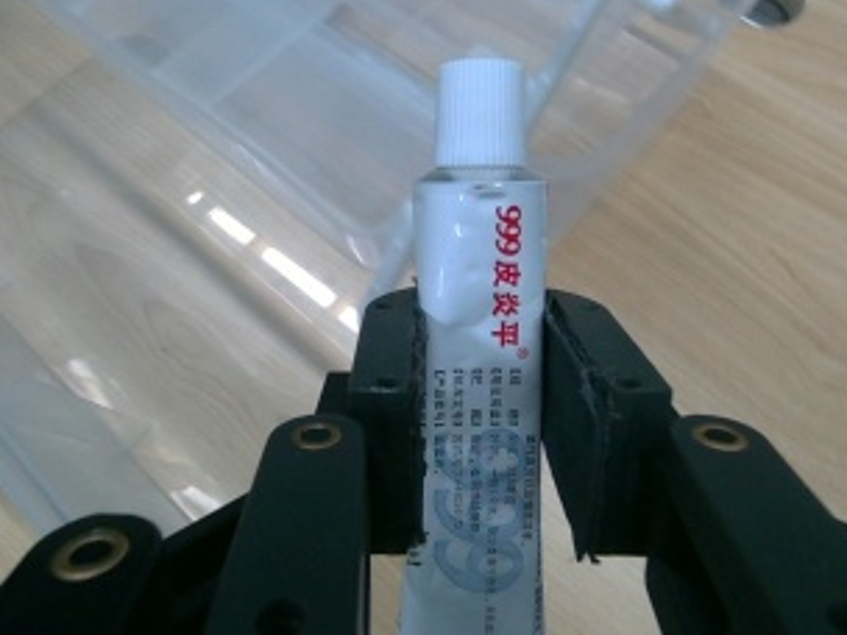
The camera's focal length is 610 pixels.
[INFO] the silver glue tube near <472, 572> distance to camera: 9.4 centimeters.
[INFO] estimated width of the ribbed white cap near <480, 101>: 1.4 centimeters.
